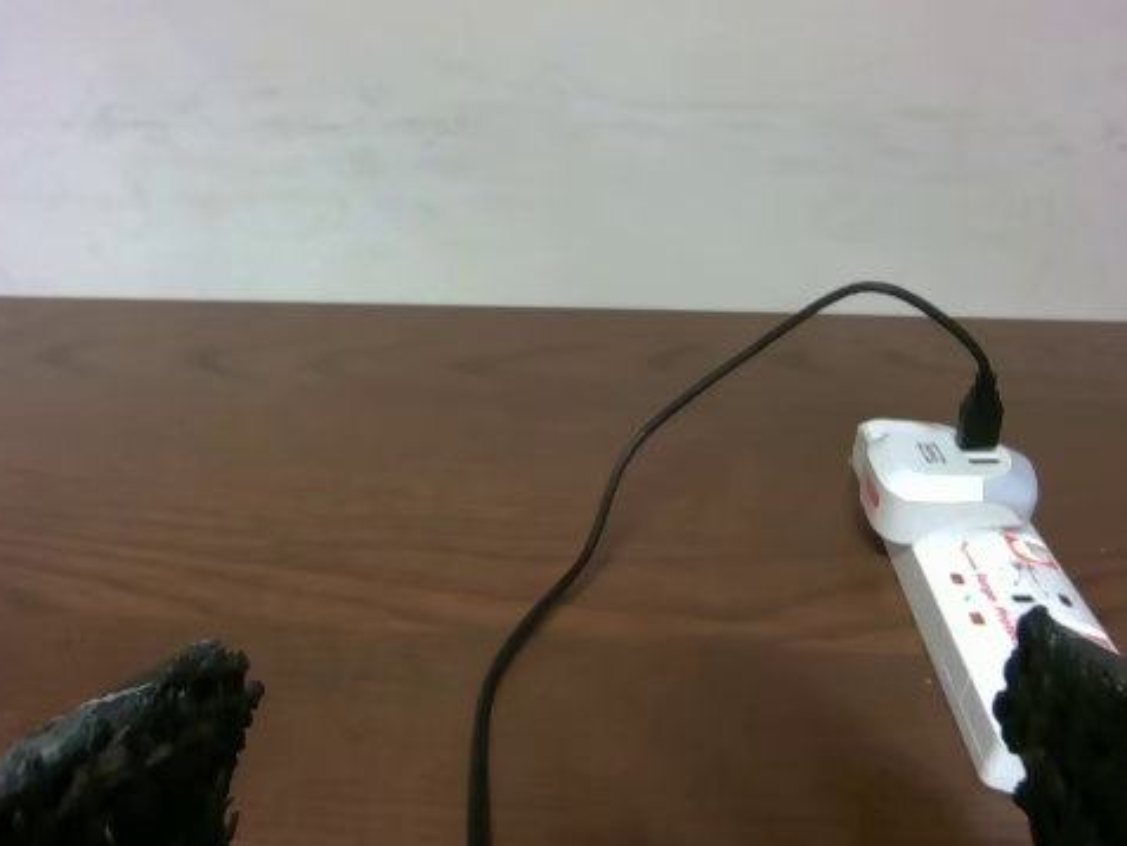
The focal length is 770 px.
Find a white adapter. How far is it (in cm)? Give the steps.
Position in the image: (948, 497)
Edges: (915, 616), (1052, 557)
Size in pixels = sqrt((1052 - 915)^2 + (616 - 557)^2) = 149 px
Actual size: about 6.6 cm
Depth = focal length * actual size / size in pixels = 770 * 6.6 / 149 = 34.1 cm
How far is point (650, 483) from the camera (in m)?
0.416
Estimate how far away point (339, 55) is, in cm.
53.4
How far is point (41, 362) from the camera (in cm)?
54.0
